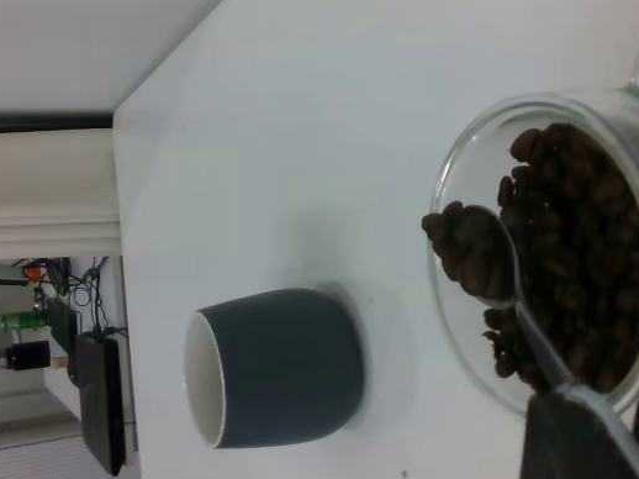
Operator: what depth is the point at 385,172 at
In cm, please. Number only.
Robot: 39.7
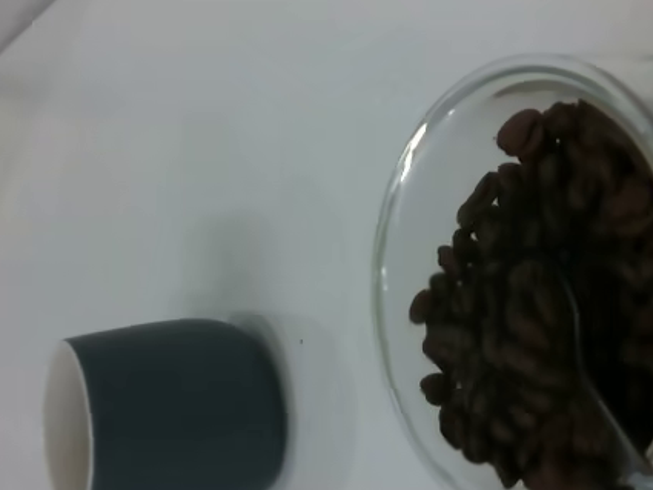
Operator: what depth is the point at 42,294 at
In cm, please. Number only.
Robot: 75.2
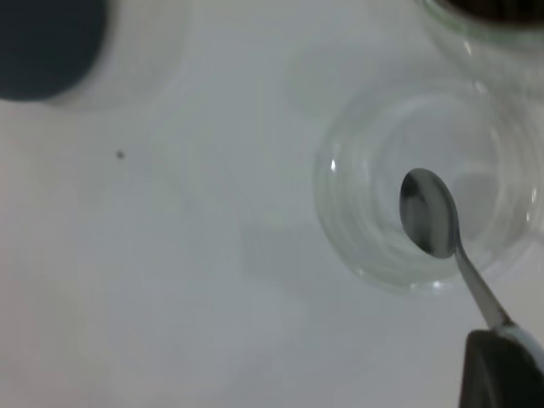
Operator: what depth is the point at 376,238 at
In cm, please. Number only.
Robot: 26.4
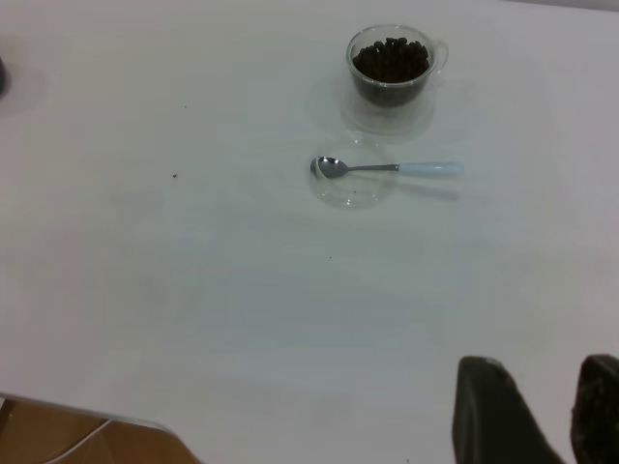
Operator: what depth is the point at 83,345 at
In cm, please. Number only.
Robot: 49.8
